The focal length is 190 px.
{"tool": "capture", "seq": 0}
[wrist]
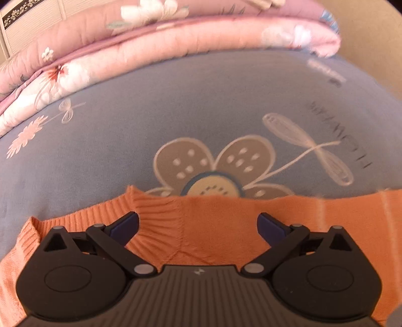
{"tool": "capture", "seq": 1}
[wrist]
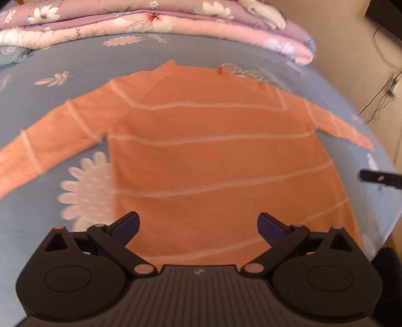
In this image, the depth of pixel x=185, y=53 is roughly 53.0 cm.
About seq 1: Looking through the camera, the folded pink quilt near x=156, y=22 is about 58.0 cm away.
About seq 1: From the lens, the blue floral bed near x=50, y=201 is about 20.5 cm away.
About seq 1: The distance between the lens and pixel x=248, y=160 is 31.0 cm.
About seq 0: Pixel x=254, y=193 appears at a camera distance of 17.5 cm.
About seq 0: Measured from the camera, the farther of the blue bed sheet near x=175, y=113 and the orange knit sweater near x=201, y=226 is the blue bed sheet.
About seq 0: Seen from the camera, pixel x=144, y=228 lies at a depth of 15.4 cm.
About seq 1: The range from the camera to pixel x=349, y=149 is 44.9 cm.
